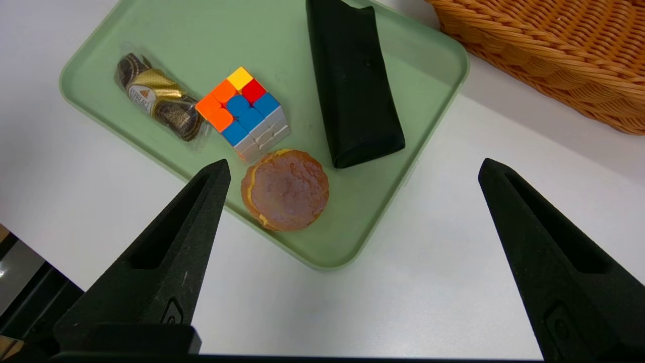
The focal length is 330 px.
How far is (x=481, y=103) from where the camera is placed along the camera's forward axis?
33.1 cm

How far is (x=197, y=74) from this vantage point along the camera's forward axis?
1.172ft

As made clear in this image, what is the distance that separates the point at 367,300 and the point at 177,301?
0.244 metres

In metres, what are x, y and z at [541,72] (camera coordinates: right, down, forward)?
(0.198, -0.102, 0.297)

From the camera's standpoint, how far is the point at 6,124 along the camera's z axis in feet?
1.191

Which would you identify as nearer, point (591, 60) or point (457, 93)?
point (591, 60)

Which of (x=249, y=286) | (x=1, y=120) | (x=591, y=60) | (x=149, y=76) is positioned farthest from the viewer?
(x=1, y=120)

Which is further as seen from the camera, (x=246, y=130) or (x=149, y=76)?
(x=149, y=76)

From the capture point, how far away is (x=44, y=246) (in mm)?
328

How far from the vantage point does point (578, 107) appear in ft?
1.037

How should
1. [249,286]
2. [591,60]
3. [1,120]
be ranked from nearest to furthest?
[591,60] → [249,286] → [1,120]

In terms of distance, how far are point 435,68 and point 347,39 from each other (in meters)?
0.099

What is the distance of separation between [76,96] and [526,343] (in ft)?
1.693

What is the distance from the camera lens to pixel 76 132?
0.354 meters

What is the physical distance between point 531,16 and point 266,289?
38.3cm

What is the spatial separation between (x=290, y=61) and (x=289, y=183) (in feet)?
0.524

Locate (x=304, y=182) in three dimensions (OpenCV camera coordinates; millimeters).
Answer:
(-17, -1, 265)

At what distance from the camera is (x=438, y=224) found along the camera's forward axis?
30.6 cm

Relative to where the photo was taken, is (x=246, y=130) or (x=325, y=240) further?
(x=325, y=240)

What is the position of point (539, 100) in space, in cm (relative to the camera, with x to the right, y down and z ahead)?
(21.8, -8.4, 32.8)

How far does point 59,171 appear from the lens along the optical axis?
1.133 ft

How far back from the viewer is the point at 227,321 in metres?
0.299

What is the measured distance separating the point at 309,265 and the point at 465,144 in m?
0.192
